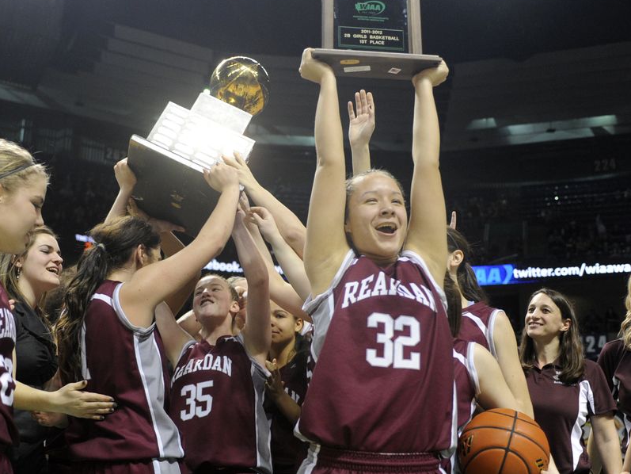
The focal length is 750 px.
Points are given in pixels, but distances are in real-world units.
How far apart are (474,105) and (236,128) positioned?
19378 mm

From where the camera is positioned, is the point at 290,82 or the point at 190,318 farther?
the point at 290,82

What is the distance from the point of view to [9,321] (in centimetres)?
216

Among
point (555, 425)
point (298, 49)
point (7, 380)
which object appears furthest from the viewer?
point (298, 49)

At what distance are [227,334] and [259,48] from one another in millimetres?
17877

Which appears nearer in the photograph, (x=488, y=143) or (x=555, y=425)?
(x=555, y=425)

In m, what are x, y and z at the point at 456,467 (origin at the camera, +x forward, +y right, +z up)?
(2.66, 0.50, -0.82)

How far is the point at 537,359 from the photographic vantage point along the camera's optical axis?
430 centimetres

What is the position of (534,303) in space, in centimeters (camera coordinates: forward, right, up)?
(433, 125, -38)

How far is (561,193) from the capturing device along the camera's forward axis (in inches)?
829

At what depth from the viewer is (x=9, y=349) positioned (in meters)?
2.19

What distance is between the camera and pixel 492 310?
319 centimetres

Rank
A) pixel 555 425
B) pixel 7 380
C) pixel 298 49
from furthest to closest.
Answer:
1. pixel 298 49
2. pixel 555 425
3. pixel 7 380

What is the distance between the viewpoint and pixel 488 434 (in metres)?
2.46

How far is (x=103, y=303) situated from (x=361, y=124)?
1190 millimetres

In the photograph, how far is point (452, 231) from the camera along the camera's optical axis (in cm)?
352

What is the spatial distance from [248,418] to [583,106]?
20163 mm

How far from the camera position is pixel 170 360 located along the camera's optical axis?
3.50 metres

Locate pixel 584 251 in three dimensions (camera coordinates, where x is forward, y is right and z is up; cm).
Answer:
(1961, 694, -39)

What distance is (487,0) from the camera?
18401 mm

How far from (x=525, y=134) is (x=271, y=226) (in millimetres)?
19795

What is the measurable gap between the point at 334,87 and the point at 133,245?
1.02 metres
